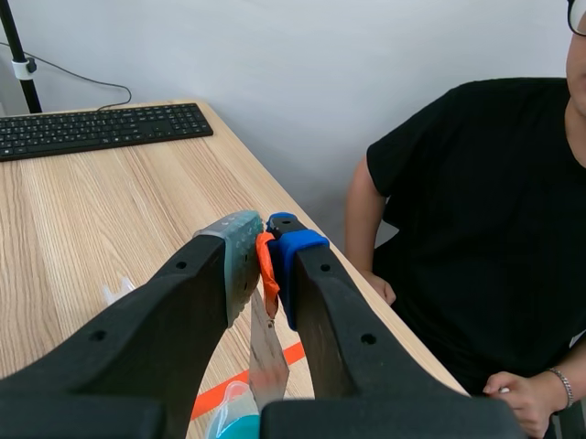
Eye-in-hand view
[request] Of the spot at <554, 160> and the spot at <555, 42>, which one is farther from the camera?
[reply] The spot at <555, 42>.
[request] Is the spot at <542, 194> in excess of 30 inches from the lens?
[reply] No.
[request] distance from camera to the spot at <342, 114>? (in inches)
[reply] Roughly 34 inches.
